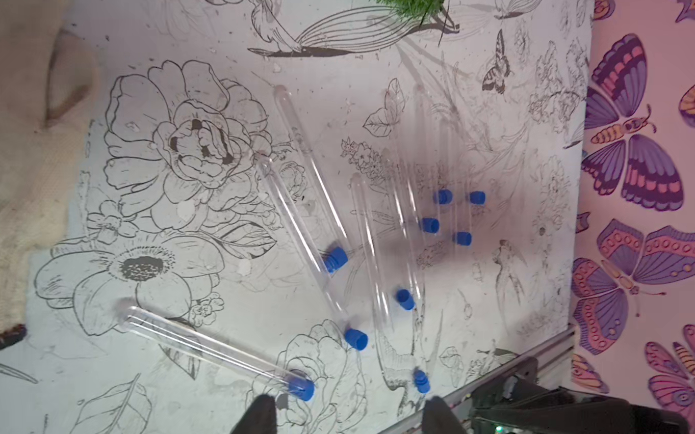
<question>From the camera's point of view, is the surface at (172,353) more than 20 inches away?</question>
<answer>no</answer>
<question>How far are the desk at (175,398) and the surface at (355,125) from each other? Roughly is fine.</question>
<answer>~10 inches</answer>
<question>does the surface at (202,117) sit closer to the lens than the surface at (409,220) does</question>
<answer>yes</answer>
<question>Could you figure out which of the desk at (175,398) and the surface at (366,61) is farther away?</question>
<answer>the surface at (366,61)</answer>
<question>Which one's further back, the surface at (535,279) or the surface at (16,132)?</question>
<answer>the surface at (535,279)</answer>
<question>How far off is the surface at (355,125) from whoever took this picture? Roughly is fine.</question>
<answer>~12 inches</answer>
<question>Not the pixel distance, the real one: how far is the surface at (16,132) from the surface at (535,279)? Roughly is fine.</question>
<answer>~26 inches</answer>
